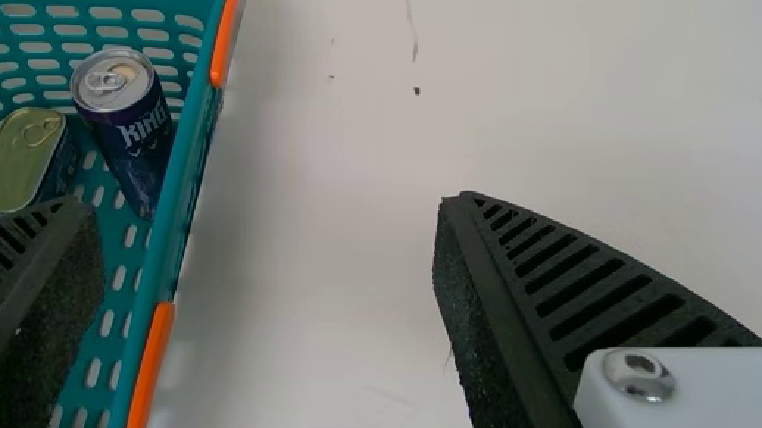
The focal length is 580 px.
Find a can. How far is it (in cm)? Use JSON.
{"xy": [116, 87], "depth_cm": 37.3}
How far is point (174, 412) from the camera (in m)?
0.279
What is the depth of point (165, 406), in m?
0.281
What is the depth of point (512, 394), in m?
0.074
